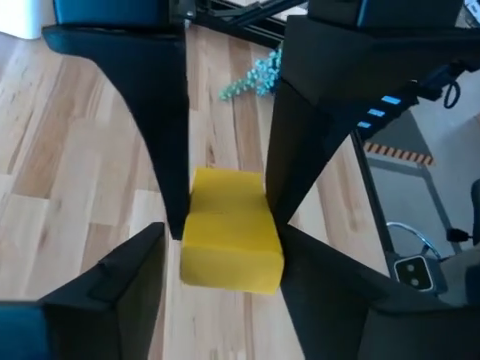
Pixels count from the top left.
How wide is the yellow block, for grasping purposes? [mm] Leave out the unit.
29
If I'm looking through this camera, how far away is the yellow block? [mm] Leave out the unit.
95
